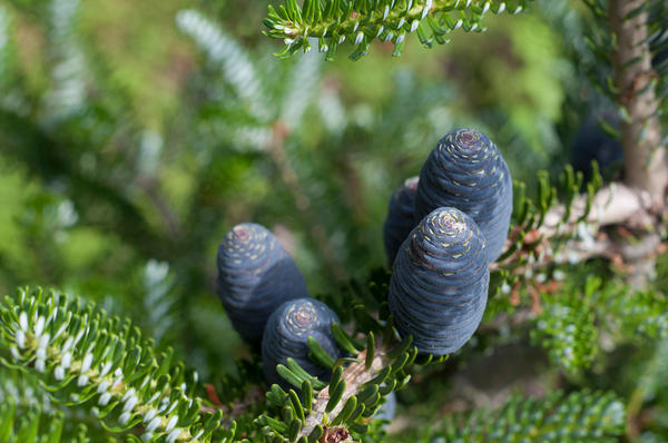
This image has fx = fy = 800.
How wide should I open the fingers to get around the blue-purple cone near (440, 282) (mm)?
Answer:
28 mm
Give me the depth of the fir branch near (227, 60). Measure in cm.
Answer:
43.7 cm
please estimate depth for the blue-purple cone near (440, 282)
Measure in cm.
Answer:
23.2 cm
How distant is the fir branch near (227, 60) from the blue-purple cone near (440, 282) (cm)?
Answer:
24.8 cm
